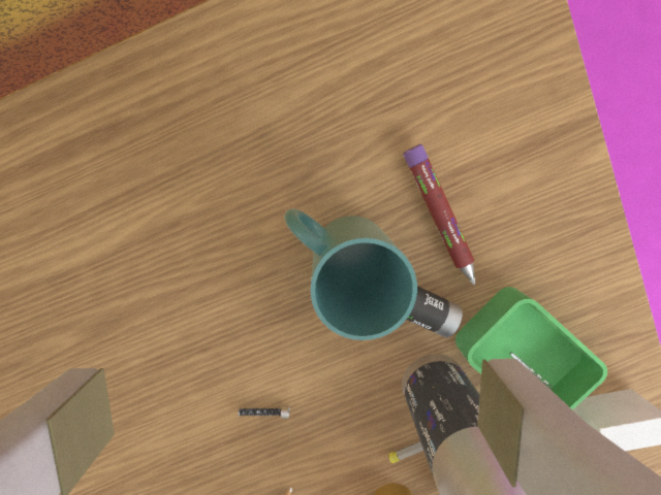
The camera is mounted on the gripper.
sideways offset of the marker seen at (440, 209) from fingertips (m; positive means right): +0.109
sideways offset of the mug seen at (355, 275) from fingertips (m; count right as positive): +0.036
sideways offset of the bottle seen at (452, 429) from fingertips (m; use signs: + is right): +0.101
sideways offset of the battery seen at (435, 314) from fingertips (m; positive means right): +0.105
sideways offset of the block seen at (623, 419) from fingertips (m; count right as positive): +0.286
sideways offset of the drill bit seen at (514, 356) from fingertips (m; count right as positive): +0.194
